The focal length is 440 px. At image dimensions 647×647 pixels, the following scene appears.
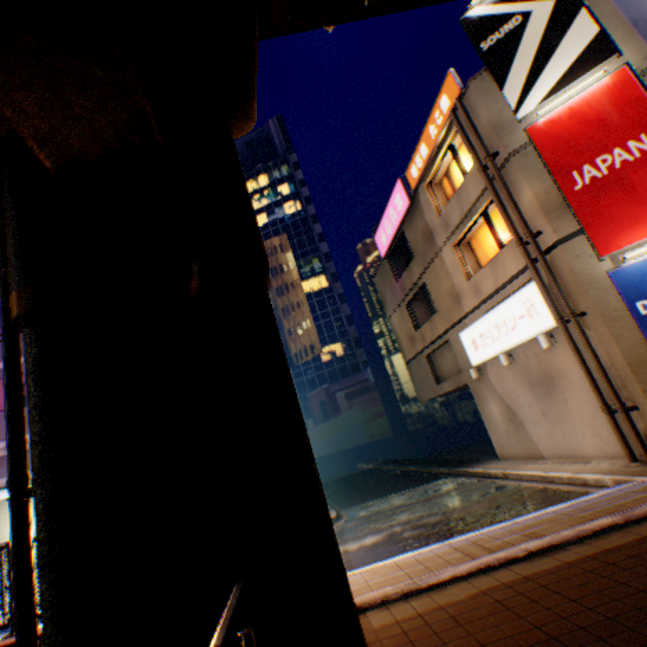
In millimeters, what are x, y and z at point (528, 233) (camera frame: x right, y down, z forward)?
(5864, -2668, 13311)

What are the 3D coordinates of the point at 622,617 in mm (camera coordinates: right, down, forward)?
(2748, 2692, 4679)

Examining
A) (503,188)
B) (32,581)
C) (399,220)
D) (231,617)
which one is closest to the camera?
(231,617)

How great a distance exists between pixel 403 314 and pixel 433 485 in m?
10.1

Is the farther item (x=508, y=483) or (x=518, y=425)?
(x=518, y=425)

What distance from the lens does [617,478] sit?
1095 cm

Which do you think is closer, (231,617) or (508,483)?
(231,617)

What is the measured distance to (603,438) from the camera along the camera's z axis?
13.6 metres

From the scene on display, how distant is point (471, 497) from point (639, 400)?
5377 mm

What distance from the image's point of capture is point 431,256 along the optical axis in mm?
20618

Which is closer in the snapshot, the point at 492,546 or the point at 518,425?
the point at 492,546

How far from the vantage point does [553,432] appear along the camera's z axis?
51.7ft

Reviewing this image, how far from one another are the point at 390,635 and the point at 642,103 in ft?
42.9

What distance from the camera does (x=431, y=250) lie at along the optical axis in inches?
805

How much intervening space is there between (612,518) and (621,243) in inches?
291

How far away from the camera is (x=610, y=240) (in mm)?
12003

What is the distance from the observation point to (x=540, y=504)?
11398 mm

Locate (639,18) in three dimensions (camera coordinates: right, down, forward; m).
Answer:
(8.20, -8.01, 11.81)

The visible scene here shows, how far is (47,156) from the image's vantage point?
16.1ft

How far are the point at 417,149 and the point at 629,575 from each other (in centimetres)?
1652

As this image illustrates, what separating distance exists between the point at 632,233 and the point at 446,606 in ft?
33.5

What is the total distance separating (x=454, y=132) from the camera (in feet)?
52.6

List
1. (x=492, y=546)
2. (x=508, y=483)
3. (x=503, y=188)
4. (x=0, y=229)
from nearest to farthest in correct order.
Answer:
(x=0, y=229), (x=492, y=546), (x=503, y=188), (x=508, y=483)
